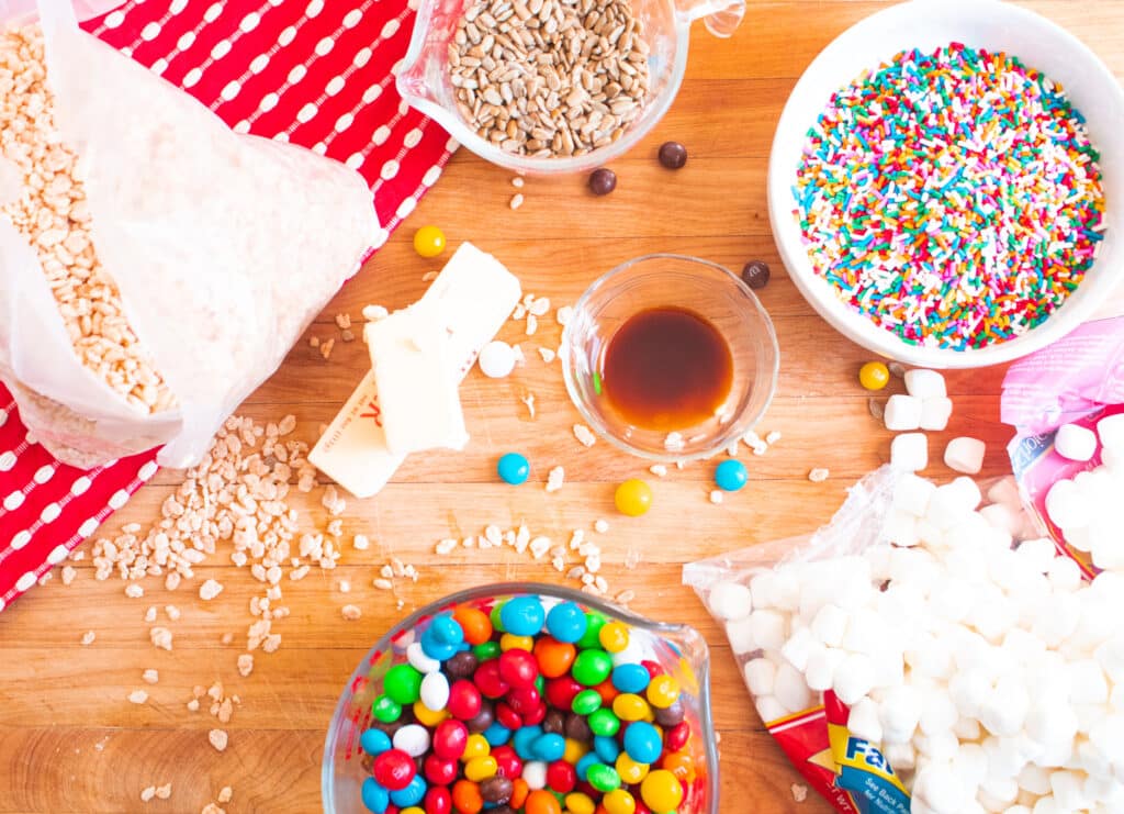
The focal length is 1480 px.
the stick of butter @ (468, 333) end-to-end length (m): 0.118
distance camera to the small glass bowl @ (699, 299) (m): 0.658
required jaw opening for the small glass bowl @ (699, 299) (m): 0.095
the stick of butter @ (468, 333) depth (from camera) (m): 0.641
